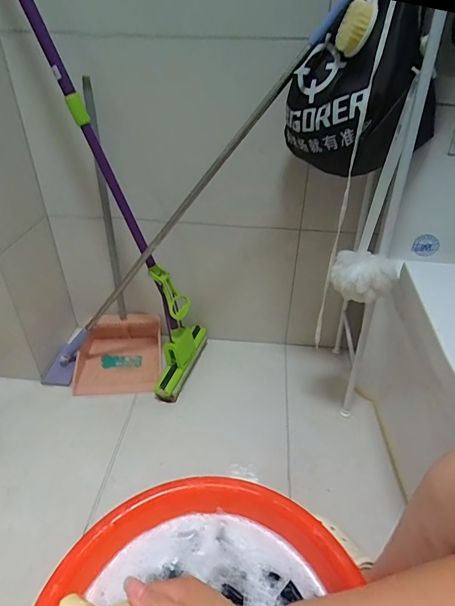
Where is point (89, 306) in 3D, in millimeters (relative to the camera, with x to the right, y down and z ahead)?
(-462, 13, 1317)

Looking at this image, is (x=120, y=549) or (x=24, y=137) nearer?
(x=120, y=549)

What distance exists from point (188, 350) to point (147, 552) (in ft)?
1.876

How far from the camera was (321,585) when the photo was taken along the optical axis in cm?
60.0

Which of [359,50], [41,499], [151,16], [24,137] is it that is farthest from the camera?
[151,16]

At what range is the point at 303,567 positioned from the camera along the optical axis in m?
0.621

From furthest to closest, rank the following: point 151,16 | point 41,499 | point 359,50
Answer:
point 151,16 > point 41,499 > point 359,50

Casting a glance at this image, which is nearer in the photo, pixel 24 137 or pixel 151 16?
pixel 24 137

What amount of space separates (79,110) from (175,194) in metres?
0.462

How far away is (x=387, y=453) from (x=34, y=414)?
2.975 feet

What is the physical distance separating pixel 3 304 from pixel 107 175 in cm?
44.5

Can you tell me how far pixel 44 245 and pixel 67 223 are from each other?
94 millimetres

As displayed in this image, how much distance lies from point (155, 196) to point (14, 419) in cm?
79.2

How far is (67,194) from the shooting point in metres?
1.112

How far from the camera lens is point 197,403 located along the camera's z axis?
1.047m

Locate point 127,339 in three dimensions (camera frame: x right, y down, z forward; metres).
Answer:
(-0.325, 0.118, 1.275)

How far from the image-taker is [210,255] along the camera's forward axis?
1.183 m

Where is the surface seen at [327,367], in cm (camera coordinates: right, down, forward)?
(30.6, 19.9, 120.0)

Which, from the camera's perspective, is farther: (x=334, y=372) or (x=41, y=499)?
(x=334, y=372)

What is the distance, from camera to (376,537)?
79.2 centimetres

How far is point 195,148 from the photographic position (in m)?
1.127

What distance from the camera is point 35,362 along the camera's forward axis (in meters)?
1.128

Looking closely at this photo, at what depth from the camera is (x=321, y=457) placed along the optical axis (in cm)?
94.1
